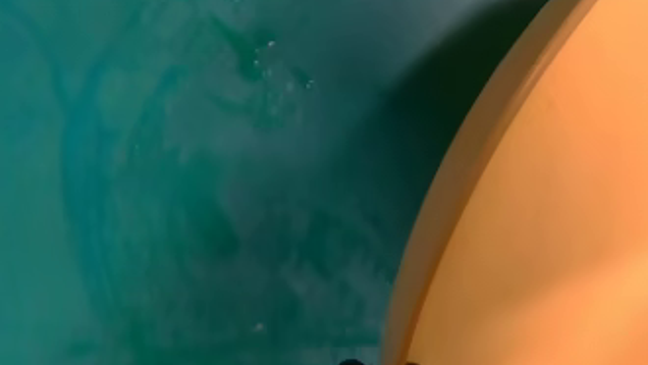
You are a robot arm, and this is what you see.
Input: How far does the surface at (405, 318) lie from the point of view of this shot? Use a full sentence.
Output: The distance from the camera to the surface at (405, 318) is 0.089 meters.
Input: If you measured from the camera, would the surface at (138, 265) or the surface at (613, 79) be closer? Use a full sentence.
Output: Of the surface at (138, 265) and the surface at (613, 79), nearest the camera position is the surface at (613, 79).
Input: Now find how far the surface at (613, 79) is from the surface at (405, 14). Use a full sentence.
Output: Measured in 3D, the distance from the surface at (405, 14) to the surface at (613, 79) is 0.079 meters.
